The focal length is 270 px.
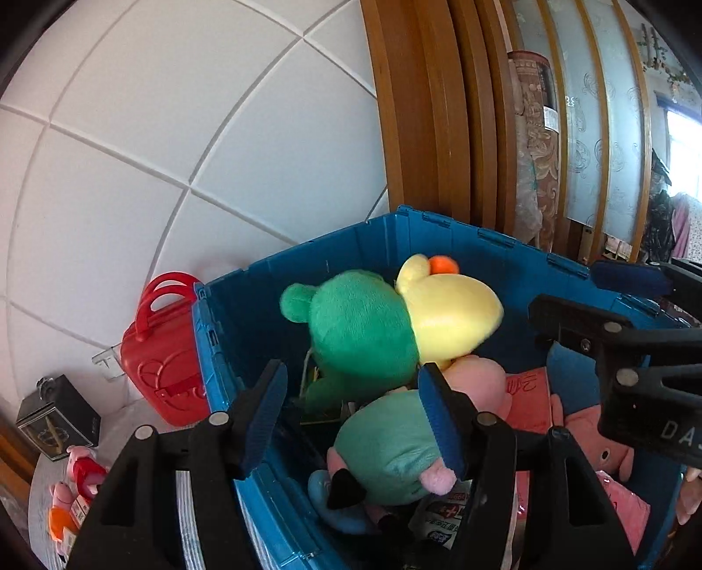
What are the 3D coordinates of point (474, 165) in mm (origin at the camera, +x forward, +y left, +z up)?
(592, -326, 344)

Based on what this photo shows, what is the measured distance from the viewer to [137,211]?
0.377 meters

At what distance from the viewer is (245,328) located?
1.299ft

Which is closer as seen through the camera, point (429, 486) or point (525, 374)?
point (429, 486)

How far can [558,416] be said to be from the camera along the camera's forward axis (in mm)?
179

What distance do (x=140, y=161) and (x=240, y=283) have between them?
1.075 feet

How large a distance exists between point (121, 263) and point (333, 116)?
1.781 ft

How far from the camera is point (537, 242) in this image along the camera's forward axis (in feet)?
2.740

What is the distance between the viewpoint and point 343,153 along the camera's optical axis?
548 mm

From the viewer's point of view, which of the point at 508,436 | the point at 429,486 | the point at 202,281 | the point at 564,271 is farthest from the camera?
the point at 202,281

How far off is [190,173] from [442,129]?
0.535 m

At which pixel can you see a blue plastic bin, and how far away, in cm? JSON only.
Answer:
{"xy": [258, 307], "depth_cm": 40.0}

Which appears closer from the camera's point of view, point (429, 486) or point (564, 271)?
point (429, 486)

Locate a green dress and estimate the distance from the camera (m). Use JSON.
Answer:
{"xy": [386, 447], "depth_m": 0.145}

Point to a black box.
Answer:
(56,417)

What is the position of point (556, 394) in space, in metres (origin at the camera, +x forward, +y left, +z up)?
(0.194, -0.204, -0.097)

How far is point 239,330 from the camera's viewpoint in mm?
390

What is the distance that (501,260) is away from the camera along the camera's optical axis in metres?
0.333

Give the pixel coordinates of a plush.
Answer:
(364, 333)

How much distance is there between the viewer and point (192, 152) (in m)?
0.391

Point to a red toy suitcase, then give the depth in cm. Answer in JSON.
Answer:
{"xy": [162, 364], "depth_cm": 36.6}
